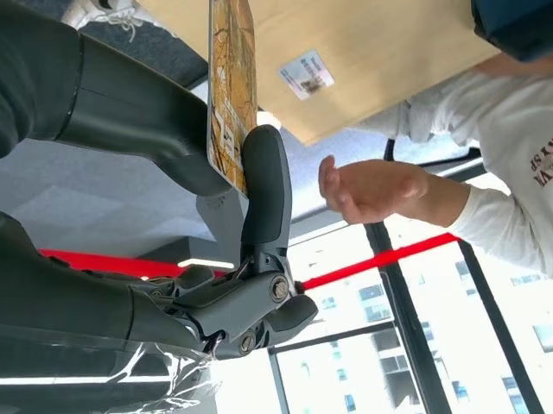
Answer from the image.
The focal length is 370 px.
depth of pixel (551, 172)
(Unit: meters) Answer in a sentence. The distance between the lens and pixel (551, 172) is 0.657 m.
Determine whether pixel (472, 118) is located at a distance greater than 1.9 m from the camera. nope
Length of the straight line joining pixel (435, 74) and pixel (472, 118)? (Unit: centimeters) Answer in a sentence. Pixel (435, 74) and pixel (472, 118) sit about 26.8 cm from each other.
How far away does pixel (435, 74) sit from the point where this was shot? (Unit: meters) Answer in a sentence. Measured from the camera, pixel (435, 74) is 0.565 m away.
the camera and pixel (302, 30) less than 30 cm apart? nope
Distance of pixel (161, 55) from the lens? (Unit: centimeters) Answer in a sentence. The distance from the camera to pixel (161, 55) is 127.6 cm.
